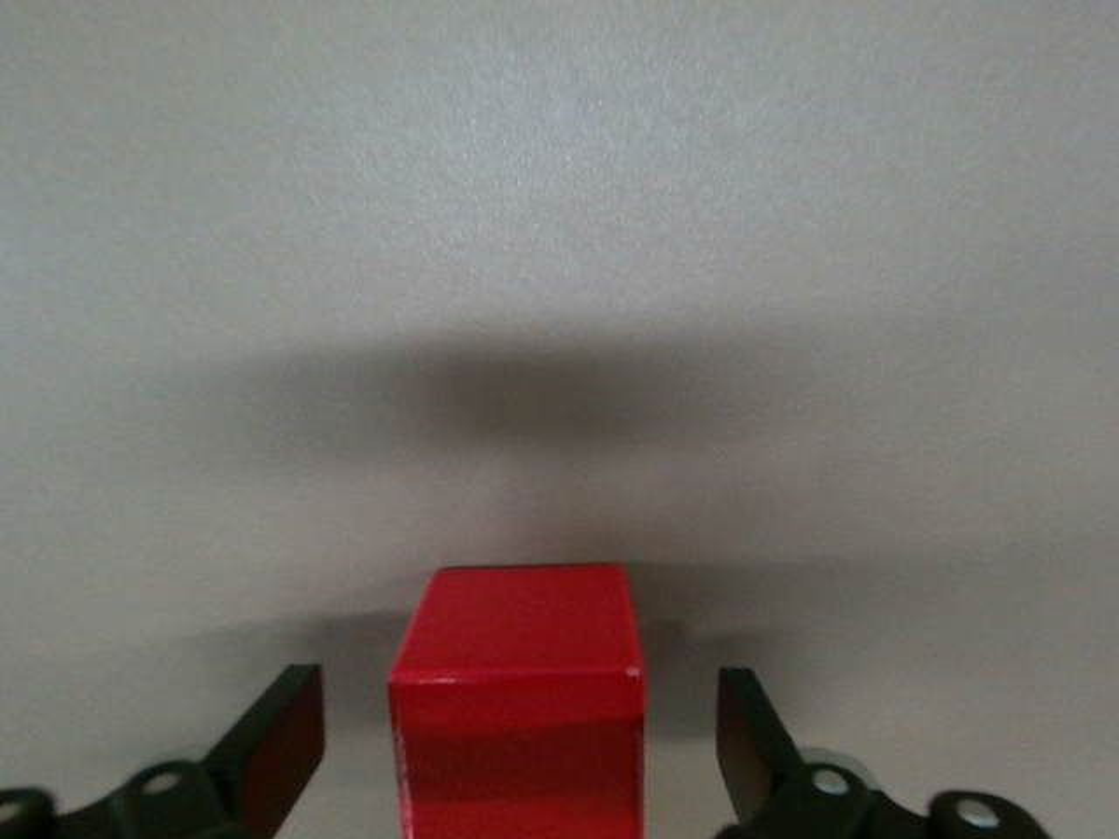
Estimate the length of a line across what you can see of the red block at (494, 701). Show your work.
Real span: about 4.8 cm
Edges: (390, 701), (642, 701)
Apparent span = 642 - 390 = 252 px
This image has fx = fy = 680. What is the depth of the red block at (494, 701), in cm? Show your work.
Distance = focal length * real span / apparent span = 680 * 4.8 / 252 = 13.0 cm
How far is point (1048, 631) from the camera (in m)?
0.180
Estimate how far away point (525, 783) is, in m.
0.131
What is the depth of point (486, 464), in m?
0.168
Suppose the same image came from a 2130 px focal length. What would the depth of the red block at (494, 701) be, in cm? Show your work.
Distance = focal length * real span / apparent span = 2130 * 4.8 / 252 = 40.6 cm
